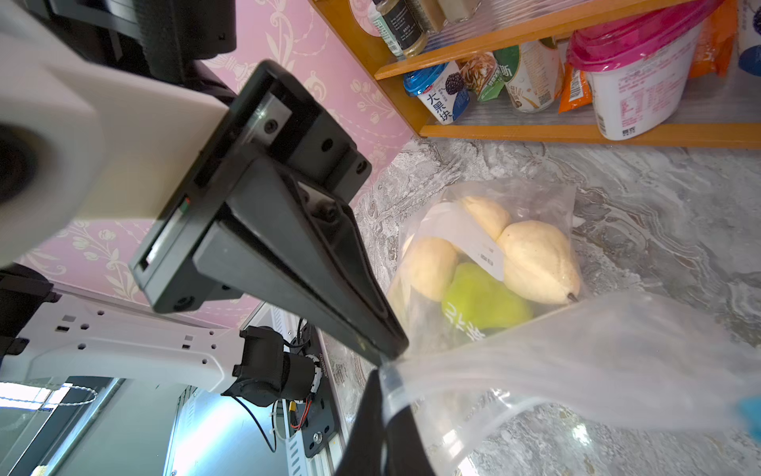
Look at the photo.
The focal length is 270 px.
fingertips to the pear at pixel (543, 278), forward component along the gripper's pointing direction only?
Approximately 13.9cm.

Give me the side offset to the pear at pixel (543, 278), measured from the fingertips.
Right: 14.6cm.

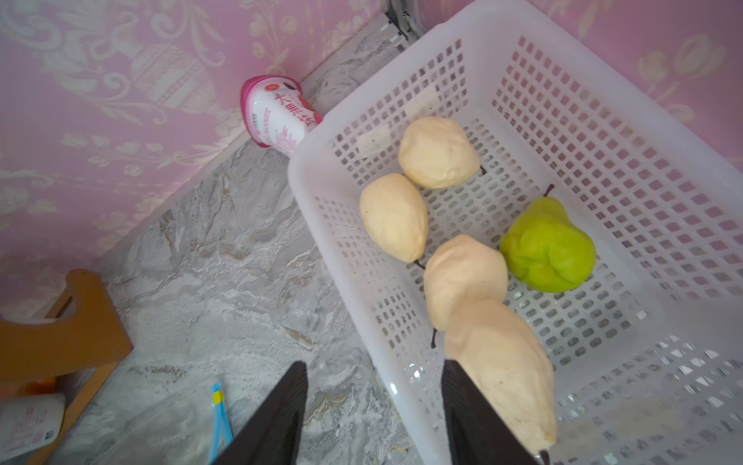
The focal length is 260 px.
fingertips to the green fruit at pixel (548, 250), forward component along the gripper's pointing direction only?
Approximately 12.3cm.

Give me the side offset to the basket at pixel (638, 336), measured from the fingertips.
Right: 24.0cm.

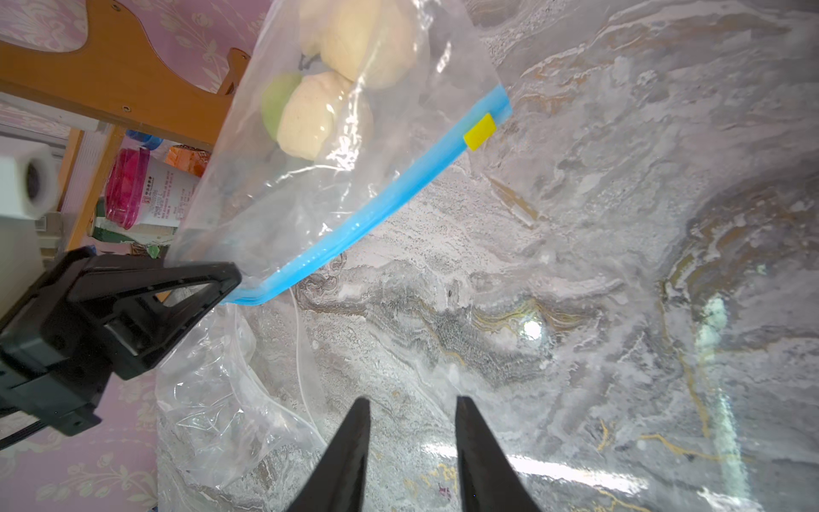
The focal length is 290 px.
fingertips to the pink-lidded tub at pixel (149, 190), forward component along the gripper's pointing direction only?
Approximately 27.9cm.

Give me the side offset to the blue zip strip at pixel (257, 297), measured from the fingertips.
Left: 12.0cm.

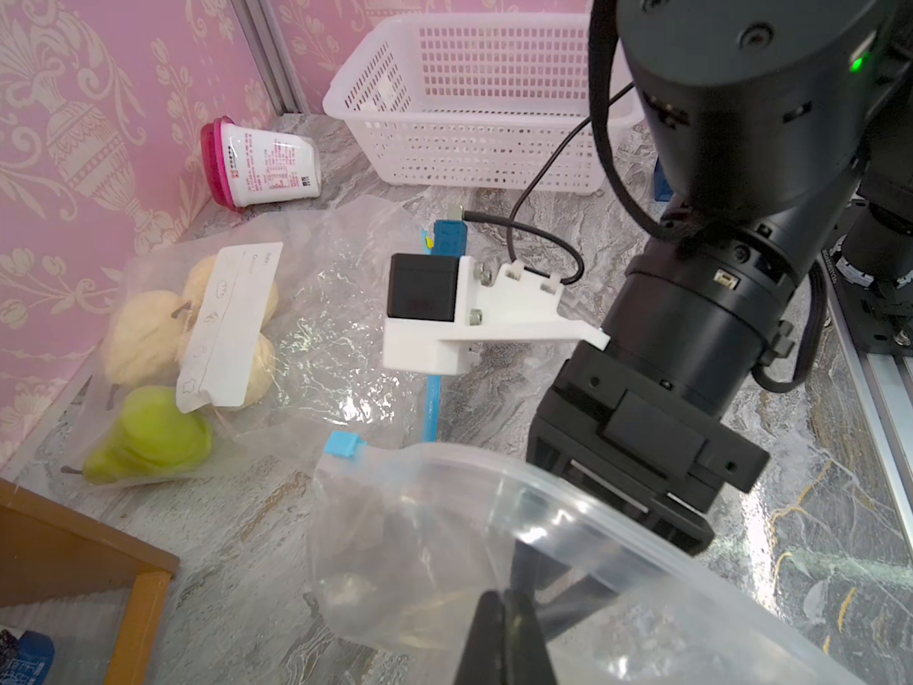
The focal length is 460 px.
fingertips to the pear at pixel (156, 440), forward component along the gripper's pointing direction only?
Approximately 20.7cm.

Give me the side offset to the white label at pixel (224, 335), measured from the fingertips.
Left: 20.1cm.

